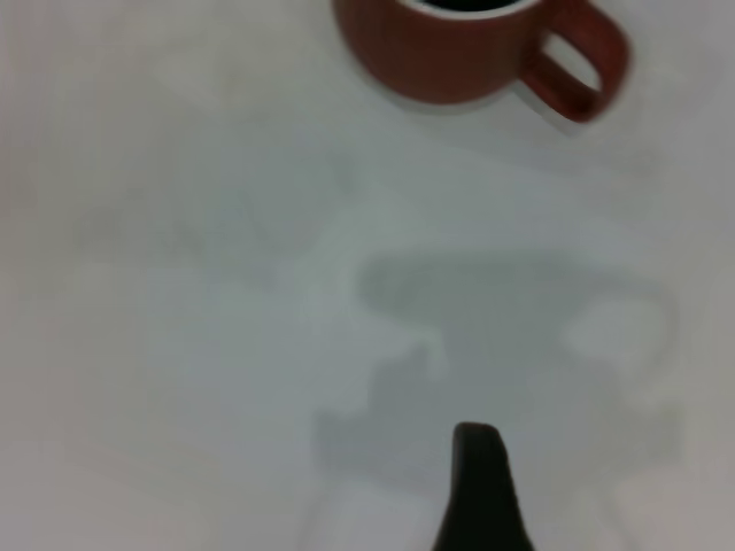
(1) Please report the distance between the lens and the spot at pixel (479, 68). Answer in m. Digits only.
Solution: 0.294
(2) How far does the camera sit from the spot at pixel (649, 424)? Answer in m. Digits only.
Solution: 0.327
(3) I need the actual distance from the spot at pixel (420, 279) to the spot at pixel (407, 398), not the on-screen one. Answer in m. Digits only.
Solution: 0.055
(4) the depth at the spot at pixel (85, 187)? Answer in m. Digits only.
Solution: 0.316
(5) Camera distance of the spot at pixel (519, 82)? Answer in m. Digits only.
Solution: 0.330
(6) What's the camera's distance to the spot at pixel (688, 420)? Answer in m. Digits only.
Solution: 0.328
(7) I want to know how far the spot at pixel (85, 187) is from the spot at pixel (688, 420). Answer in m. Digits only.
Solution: 0.296
